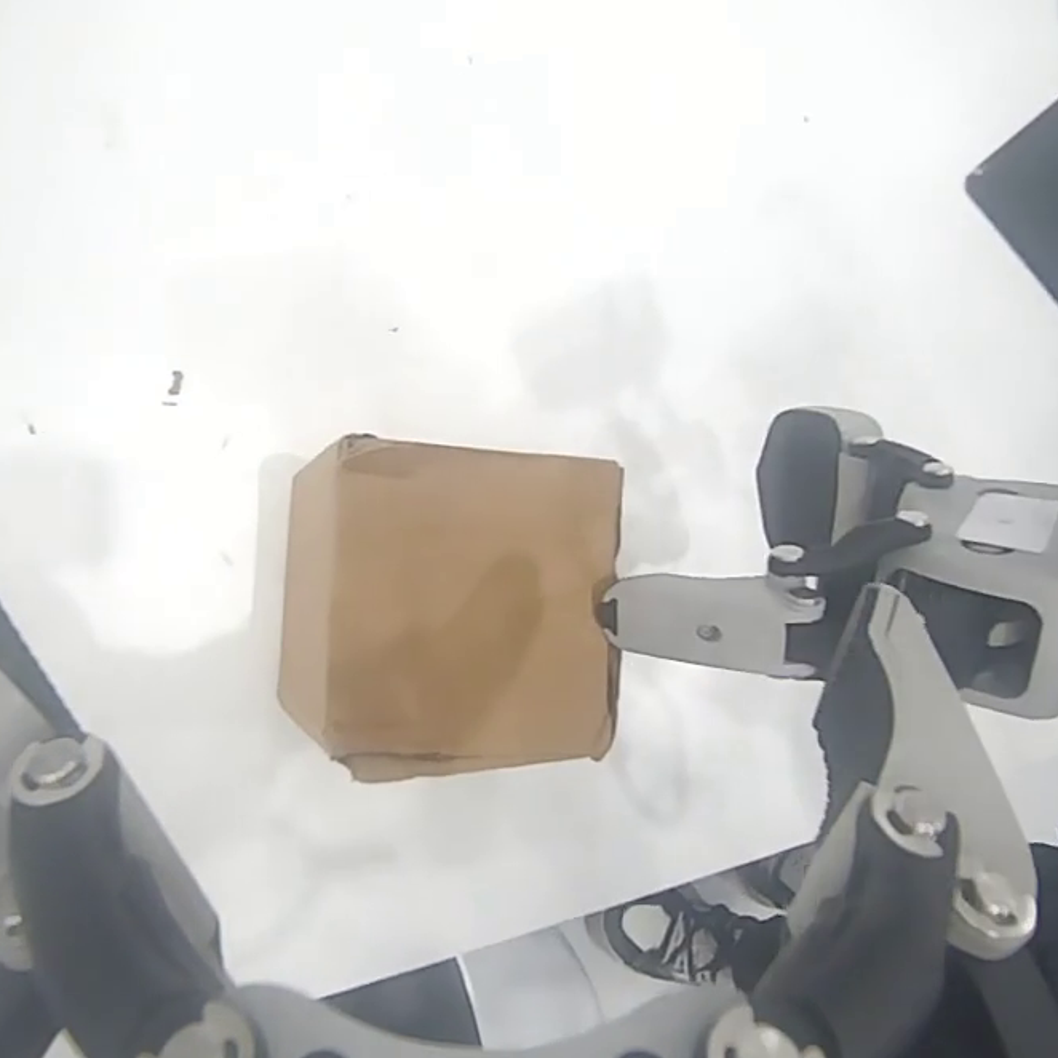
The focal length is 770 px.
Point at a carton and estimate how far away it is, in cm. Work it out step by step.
Pixel: (451, 606)
Edges: (444, 774), (457, 446)
Apparent size = √((457 - 444)² + (774 - 446)²) = 328 px
True size ≈ 8.2 cm
Depth = focal length × true size / apparent size = 770 × 8.2 / 328 = 19.2 cm
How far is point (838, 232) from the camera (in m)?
0.363
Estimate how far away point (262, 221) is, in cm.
25.7
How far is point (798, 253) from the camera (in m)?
0.353
